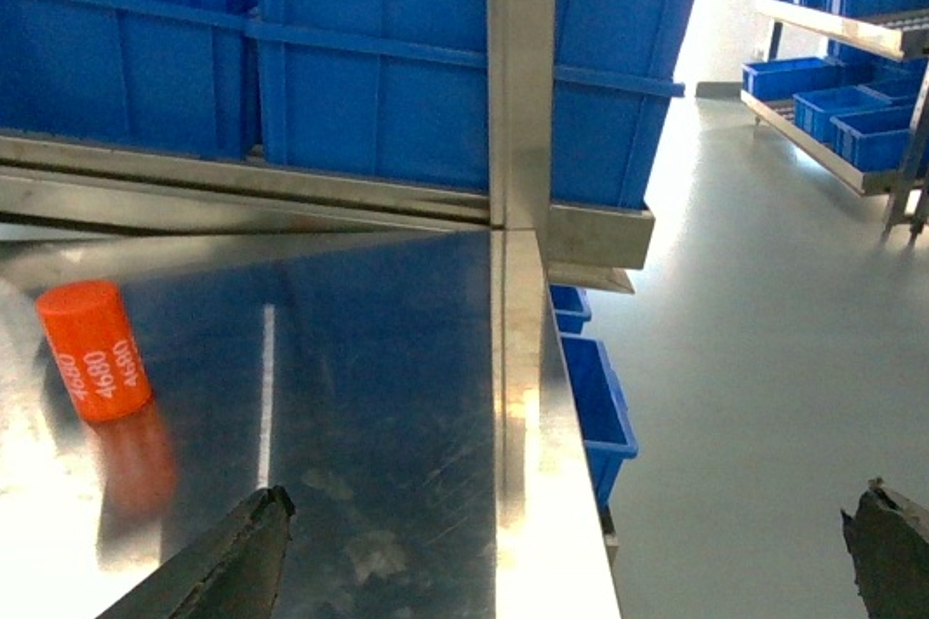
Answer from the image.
Do I correct left or right to get aligned with the capacitor? Return JSON. -> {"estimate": "left"}
Does the TCP fall short of the capacitor after 20 cm along its heading? Return JSON. -> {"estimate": true}
